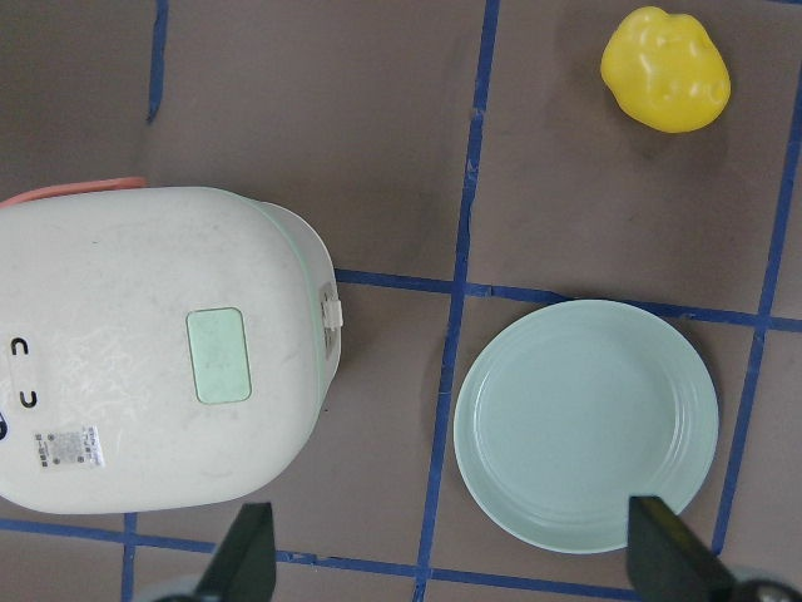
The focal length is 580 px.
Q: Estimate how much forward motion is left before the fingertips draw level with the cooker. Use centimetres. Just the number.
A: 11.3
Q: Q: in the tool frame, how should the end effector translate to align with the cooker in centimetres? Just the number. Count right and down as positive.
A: -13.0, -2.5
